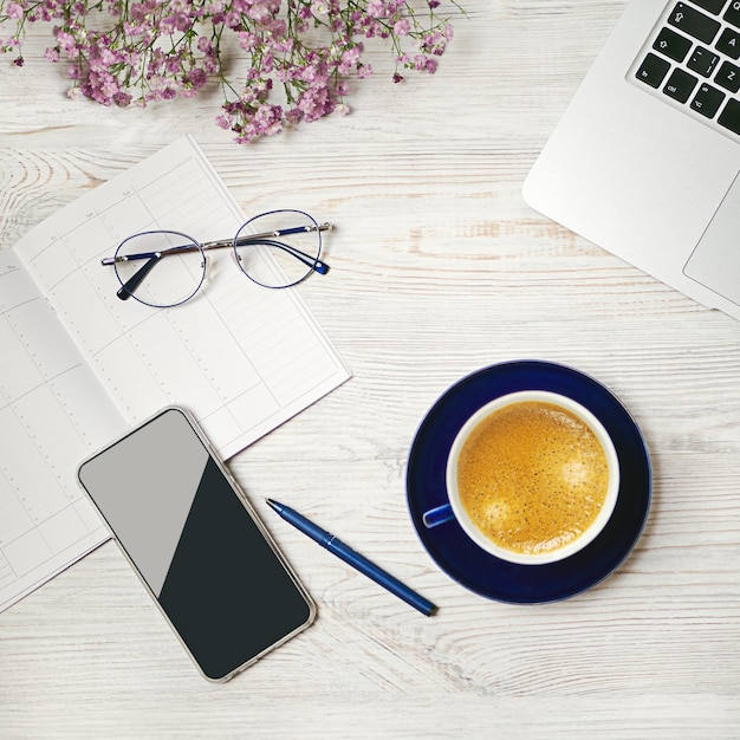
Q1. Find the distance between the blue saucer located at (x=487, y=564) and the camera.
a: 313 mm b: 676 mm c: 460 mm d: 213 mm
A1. b

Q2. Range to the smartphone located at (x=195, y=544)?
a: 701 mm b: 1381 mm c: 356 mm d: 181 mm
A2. a

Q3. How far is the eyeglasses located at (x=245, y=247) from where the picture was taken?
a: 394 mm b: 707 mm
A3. b

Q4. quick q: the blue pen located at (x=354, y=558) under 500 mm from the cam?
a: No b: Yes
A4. a

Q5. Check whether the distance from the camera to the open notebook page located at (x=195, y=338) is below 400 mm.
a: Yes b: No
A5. b

